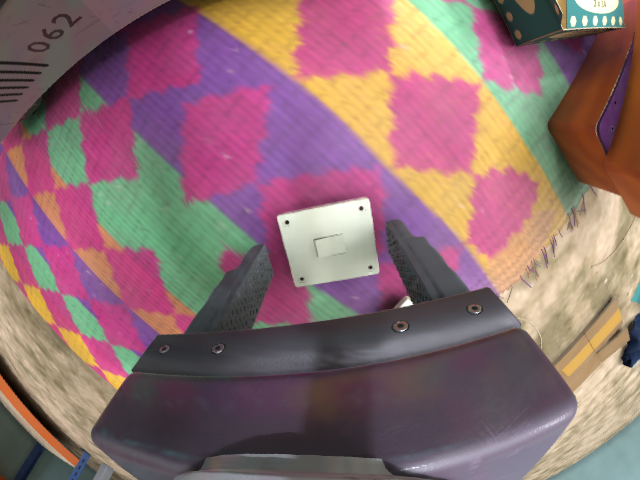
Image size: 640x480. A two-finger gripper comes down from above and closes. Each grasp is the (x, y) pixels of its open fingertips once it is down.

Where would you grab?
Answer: [[276, 245], [385, 225]]

